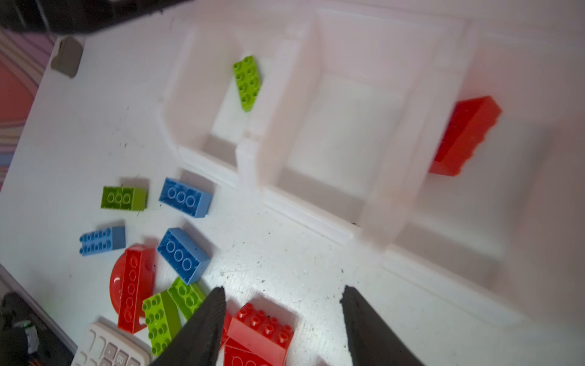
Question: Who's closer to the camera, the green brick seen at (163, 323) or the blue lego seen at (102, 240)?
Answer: The green brick

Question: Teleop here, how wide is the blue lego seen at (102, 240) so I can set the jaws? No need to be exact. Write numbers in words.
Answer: Thirty-three millimetres

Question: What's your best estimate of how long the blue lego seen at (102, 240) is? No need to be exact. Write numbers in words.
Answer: Sixty-eight millimetres

